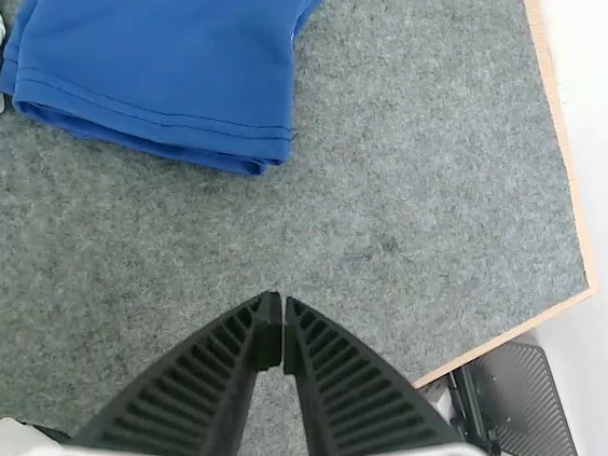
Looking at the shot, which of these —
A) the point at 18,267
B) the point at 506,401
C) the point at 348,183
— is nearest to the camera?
the point at 18,267

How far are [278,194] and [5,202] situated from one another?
149mm

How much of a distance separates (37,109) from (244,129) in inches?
4.00

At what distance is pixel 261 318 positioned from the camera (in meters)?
0.123

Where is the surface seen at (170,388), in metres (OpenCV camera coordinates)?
(-0.026, 0.031, 0.096)

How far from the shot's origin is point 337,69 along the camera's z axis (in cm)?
33.0

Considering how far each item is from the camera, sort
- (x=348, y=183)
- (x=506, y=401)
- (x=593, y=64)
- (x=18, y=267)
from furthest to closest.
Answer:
(x=506, y=401), (x=593, y=64), (x=348, y=183), (x=18, y=267)

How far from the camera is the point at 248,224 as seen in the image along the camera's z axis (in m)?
0.301

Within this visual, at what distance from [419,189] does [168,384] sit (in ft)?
0.950

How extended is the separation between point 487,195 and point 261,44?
8.45 inches

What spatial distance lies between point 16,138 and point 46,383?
4.97 inches

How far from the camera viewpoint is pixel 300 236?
31.6cm

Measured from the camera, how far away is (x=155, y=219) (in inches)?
10.94

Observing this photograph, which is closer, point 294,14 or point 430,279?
point 294,14

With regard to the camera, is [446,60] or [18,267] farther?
[446,60]

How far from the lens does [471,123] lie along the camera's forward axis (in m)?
0.378

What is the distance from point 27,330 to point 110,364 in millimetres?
45

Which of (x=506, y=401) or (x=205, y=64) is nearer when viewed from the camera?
(x=205, y=64)

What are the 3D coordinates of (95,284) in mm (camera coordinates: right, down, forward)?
(-112, 30, 263)

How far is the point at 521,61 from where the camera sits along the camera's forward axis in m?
0.399

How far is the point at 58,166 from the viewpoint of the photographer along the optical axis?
0.258 meters

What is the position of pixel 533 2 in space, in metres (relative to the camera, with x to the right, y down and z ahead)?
(0.186, -0.183, 0.398)

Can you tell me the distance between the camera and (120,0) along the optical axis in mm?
250
